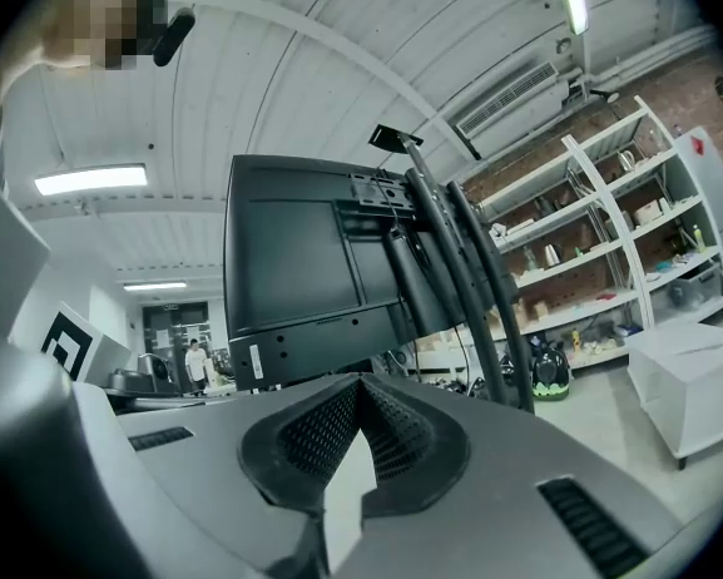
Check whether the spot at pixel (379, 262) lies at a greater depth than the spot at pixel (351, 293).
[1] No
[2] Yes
[2]
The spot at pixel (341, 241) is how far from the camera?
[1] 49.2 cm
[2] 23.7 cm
[1]
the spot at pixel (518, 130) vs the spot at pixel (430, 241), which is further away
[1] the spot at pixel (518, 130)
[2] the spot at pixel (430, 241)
[1]
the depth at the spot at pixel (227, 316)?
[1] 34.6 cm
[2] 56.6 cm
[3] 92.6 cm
[1]
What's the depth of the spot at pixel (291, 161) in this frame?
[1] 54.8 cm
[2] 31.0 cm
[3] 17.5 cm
[1]
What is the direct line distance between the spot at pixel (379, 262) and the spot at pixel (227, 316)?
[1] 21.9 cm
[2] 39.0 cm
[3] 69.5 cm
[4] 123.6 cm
[2]
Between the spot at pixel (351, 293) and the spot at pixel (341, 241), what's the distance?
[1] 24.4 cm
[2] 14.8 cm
[2]
